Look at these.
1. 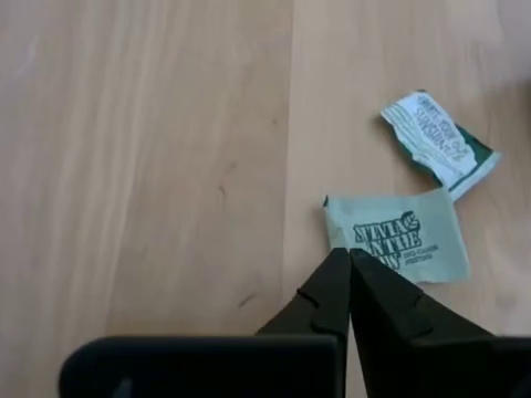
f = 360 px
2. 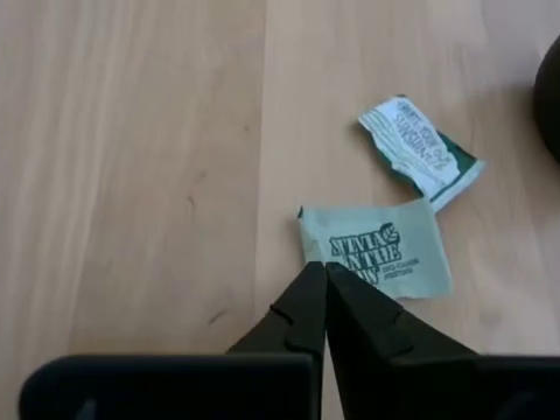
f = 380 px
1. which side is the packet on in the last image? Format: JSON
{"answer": "right"}
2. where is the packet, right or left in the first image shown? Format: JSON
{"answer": "right"}
